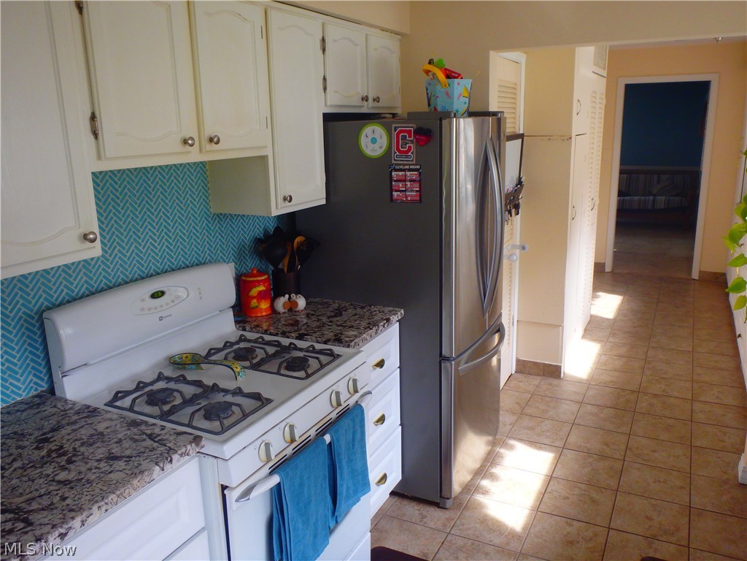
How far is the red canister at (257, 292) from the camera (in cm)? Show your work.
Opposite edges: (252, 268), (258, 317)
Real span ≈ 21.6 cm
Span in the image = √((258 − 252)² + (317 − 268)²) = 49 px
Focal length ≈ 600 px
Depth = focal length × real span ÷ span in the image = 600 × 21.6 ÷ 49 = 264.5 cm
